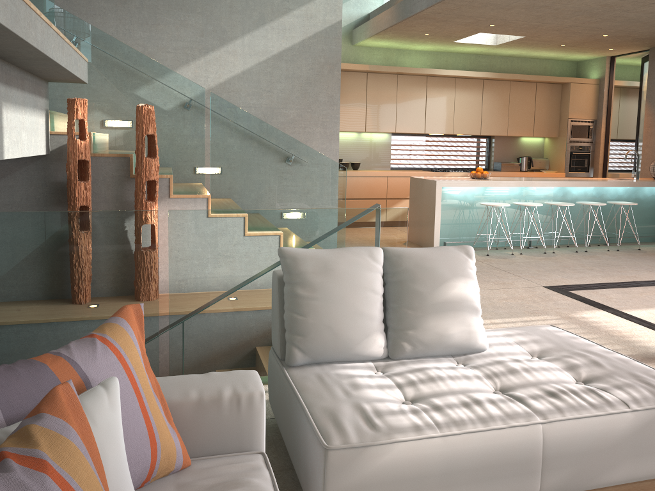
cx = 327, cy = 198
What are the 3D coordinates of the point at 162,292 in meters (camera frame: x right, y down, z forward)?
(-1.43, 0.82, 4.92)

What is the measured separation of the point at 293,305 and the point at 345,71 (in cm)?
705

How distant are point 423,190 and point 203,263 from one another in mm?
4879

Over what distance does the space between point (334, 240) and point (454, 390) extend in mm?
1179

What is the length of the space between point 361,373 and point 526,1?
5310 mm

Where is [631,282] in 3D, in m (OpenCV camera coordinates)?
(3.06, 0.85, 5.69)

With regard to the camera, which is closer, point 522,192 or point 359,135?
point 522,192

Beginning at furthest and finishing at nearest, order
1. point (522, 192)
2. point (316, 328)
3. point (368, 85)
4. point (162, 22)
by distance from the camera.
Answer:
point (368, 85)
point (522, 192)
point (162, 22)
point (316, 328)

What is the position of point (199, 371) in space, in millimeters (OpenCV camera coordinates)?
(-681, 927, 3015)

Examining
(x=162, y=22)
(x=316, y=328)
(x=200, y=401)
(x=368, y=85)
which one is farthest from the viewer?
(x=368, y=85)

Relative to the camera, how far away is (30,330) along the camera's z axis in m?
2.77

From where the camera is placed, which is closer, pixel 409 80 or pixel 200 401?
pixel 200 401

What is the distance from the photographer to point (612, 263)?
665 centimetres

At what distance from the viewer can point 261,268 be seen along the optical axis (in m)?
3.05

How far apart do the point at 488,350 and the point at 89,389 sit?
1.88 metres

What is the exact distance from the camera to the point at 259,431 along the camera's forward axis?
68.6 inches

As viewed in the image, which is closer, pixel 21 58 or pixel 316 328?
pixel 316 328

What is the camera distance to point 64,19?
15.0 ft

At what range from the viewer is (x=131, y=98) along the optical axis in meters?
4.77

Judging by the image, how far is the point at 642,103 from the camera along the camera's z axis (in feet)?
32.0

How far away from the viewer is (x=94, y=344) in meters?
1.46

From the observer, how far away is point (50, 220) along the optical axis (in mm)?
2742

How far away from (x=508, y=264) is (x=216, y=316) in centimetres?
438
